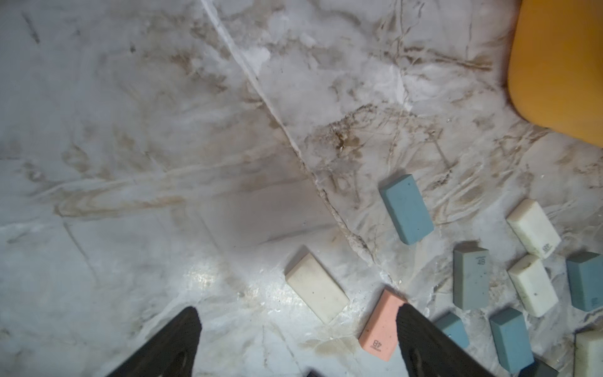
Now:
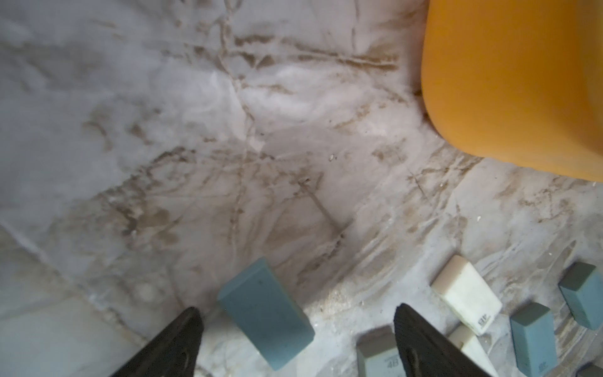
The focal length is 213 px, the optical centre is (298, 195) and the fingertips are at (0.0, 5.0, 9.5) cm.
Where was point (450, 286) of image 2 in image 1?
[522, 215]
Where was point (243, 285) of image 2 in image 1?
[400, 184]
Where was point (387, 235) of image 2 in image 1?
[478, 176]
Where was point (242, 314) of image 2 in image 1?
[397, 202]
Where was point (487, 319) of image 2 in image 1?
[549, 247]
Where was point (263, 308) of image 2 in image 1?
[408, 201]
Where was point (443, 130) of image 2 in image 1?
[522, 109]
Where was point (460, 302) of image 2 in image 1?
[529, 229]
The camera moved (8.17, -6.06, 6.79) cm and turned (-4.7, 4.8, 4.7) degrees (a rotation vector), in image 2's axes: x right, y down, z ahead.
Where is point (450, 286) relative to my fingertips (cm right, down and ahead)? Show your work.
In image 1: (522, 215)
Lens distortion: small
Corrected for the turn = (522, 215) rotated by (4.7, -4.8, -4.7) degrees = (487, 180)
Disparity in y = 180 - 286 = -106 px
Pixels from centre = 180 - 195 = -15 px
Depth = (focal length × move down - pixels from centre × move ahead) / disparity = (213 × (-6.06) - (-15) × 6.79) / (-106) = (-1290.78 - (-101.85)) / (-106) = -1188.93 / (-106) = 11.2 cm
Right of the camera ≈ 8.0 cm
Down from the camera ≈ 4.5 cm
Offset = (right, down, depth) - fingertips = (8.0, 4.5, 11.2) - (0.0, 5.0, 9.5) = (8.0, -0.5, 1.7) cm
If I closed now, would that point be between the fingertips? no
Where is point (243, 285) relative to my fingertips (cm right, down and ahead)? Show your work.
In image 1: (400, 184)
Lens distortion: small
Corrected for the turn = (400, 184) rotated by (4.7, -4.8, -4.7) degrees = (378, 160)
Disparity in x = 378 - 243 = 135 px
Pixels from centre = 378 - 298 = 80 px
Depth = (focal length × move right - pixels from centre × move ahead) / disparity = (213 × 8.17 - 80 × 6.79) / 135 = (1740.21 - 543.2) / 135 = 1197.01 / 135 = 8.9 cm
Right of the camera ≈ -2.3 cm
Down from the camera ≈ 3.5 cm
Offset = (right, down, depth) - fingertips = (-2.3, 3.5, 8.9) - (0.0, 5.0, 9.5) = (-2.3, -1.5, -0.6) cm
If I closed now, would that point be between the fingertips? maybe
